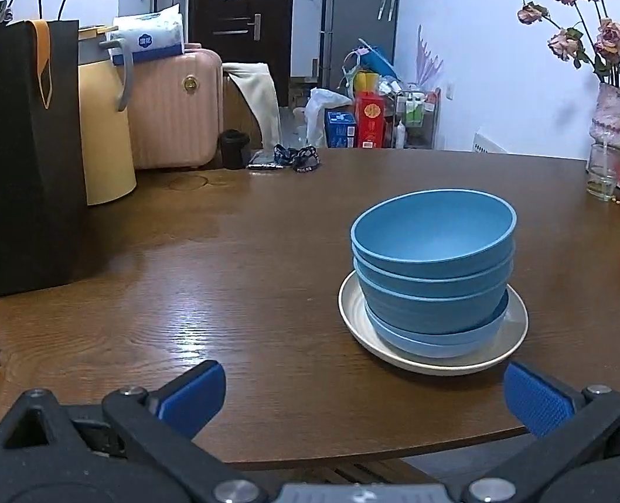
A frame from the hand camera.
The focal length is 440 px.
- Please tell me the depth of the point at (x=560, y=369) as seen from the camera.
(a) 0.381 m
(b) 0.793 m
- (a)
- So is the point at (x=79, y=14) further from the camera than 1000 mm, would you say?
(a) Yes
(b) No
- (a)
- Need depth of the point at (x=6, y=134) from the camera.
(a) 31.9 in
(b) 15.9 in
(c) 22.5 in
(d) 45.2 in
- (b)
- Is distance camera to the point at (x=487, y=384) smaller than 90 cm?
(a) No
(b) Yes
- (b)
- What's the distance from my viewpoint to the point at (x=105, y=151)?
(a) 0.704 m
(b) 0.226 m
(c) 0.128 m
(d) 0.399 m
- (a)
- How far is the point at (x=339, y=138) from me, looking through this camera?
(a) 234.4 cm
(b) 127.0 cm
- (a)
